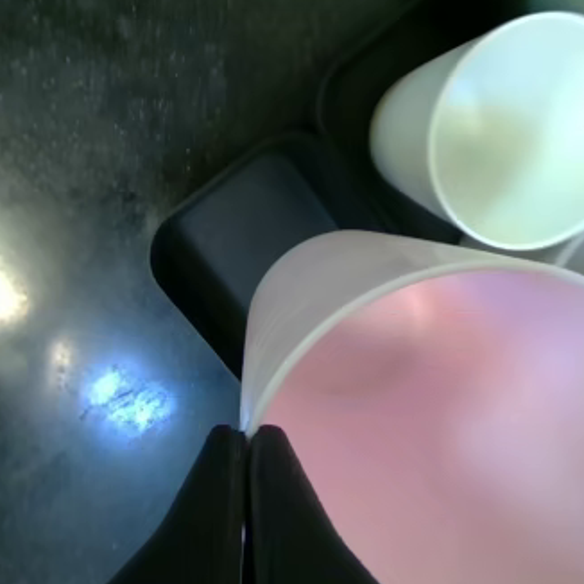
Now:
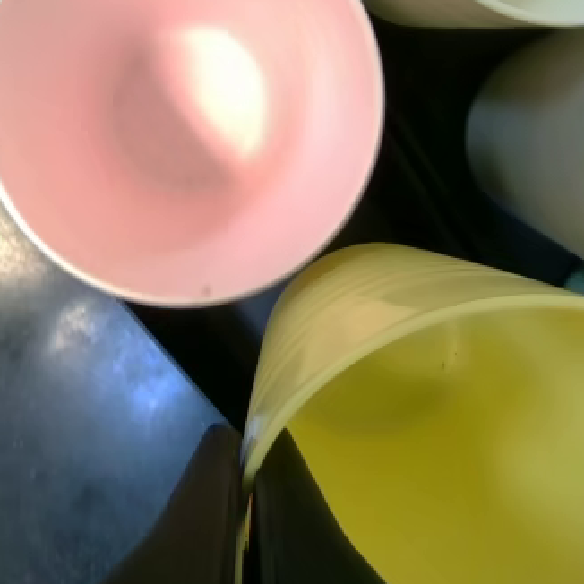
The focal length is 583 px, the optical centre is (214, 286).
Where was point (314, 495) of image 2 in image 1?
on the gripper
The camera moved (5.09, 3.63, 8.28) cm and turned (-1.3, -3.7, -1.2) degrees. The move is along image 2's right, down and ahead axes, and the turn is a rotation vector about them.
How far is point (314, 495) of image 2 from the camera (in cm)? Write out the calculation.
In image 1: it moves with the camera, so can't triangulate
Depth by eye ~ 7.8 cm
